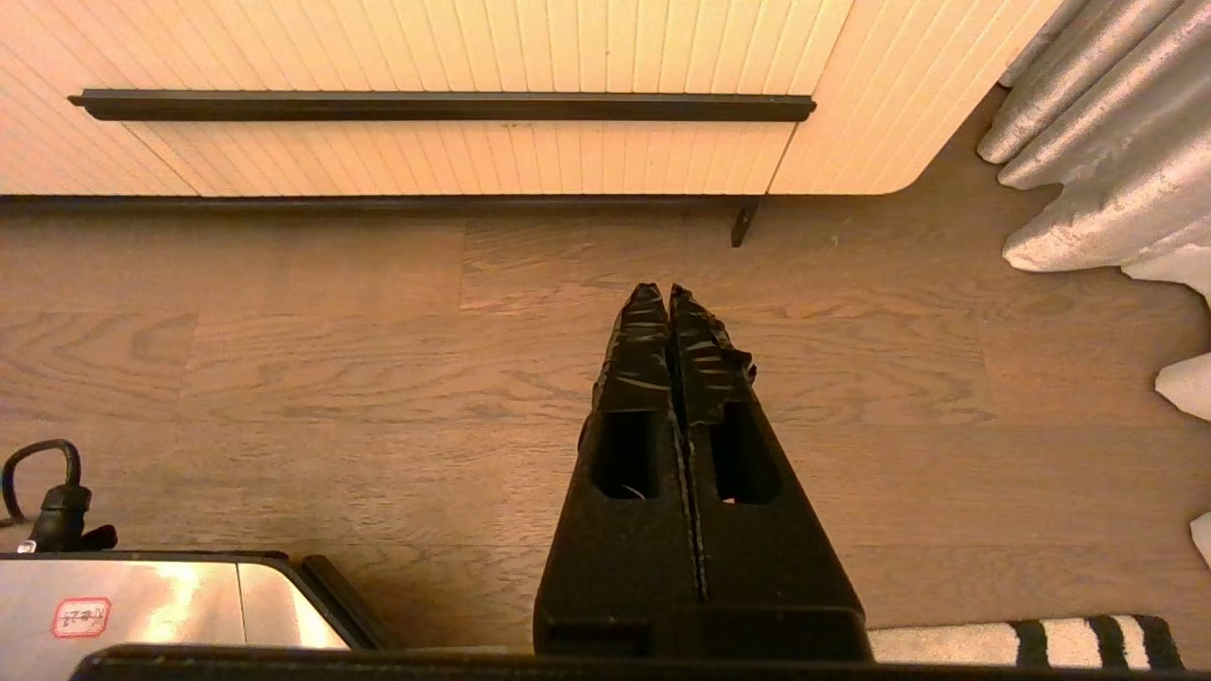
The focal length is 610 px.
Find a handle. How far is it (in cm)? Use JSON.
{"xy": [444, 105], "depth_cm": 50.2}
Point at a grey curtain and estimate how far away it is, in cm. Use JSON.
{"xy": [1108, 160], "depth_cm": 68.0}
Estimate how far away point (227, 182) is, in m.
0.621
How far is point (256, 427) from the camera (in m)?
0.694
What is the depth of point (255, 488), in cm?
67.0
